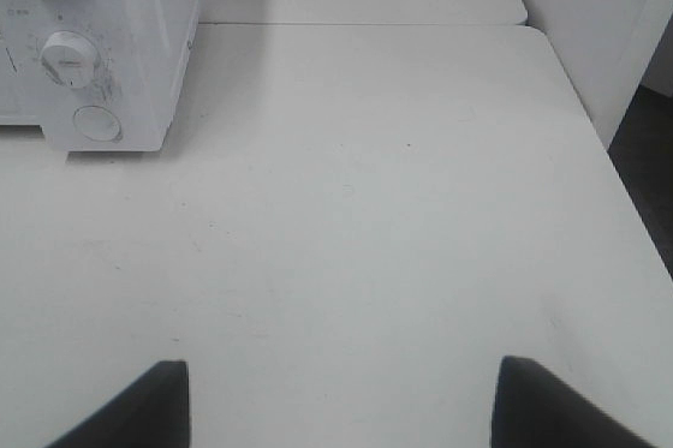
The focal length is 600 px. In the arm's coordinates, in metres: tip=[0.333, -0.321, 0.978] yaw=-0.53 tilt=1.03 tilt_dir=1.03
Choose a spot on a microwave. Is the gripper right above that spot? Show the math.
Microwave: at (82, 59)
Spot straight below the gripper: below the image
Offset right in the image: about -0.175 m
Offset up in the image: about 0.320 m
Image right, in the arm's axes = (cos(yaw), sin(yaw)) = (cos(-0.53), sin(-0.53)) = (0.863, -0.506)
Image up, in the arm's axes = (-sin(yaw), cos(yaw)) = (0.506, 0.863)
Move = offset right * image right + offset up * image up = -0.175 * (0.863, -0.506) + 0.320 * (0.506, 0.863) = (0.011, 0.365) m
New position = tip + move = (0.333, -0.321) + (0.011, 0.365) = (0.344, 0.044) m
Distance to move = sqrt(0.011^2 + 0.365^2) = 0.365 m
Lined up (within 0.02 m)? 0.365 >= 0.02, so no
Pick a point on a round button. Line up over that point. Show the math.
Round button: at (95, 124)
Spot straight below the gripper: below the image
Offset right in the image: about -0.187 m
Offset up in the image: about 0.331 m
Image right, in the arm's axes = (cos(yaw), sin(yaw)) = (cos(-0.53), sin(-0.53)) = (0.863, -0.506)
Image up, in the arm's axes = (-sin(yaw), cos(yaw)) = (0.506, 0.863)
Move = offset right * image right + offset up * image up = -0.187 * (0.863, -0.506) + 0.331 * (0.506, 0.863) = (0.006, 0.380) m
New position = tip + move = (0.333, -0.321) + (0.006, 0.380) = (0.339, 0.059) m
Distance to move = sqrt(0.006^2 + 0.380^2) = 0.380 m
Lined up before the move (within 0.02 m)? 0.380 >= 0.02, so no
